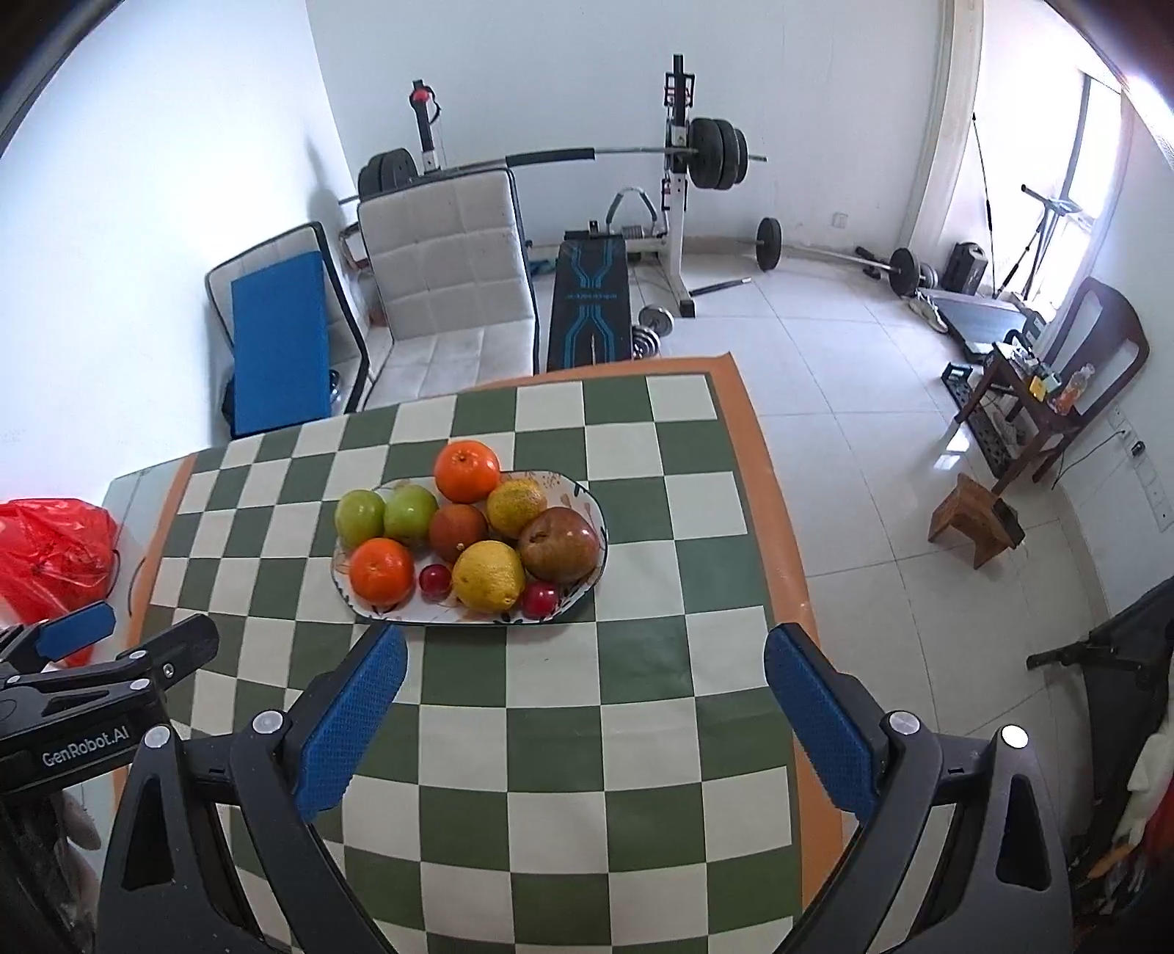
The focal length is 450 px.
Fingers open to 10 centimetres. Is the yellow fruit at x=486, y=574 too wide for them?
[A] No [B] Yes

[A]

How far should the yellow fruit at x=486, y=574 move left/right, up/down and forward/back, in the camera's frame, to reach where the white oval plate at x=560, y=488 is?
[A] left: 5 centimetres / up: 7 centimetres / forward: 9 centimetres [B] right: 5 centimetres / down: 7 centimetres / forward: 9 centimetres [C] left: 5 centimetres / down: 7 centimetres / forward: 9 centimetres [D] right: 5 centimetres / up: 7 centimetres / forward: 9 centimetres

[D]

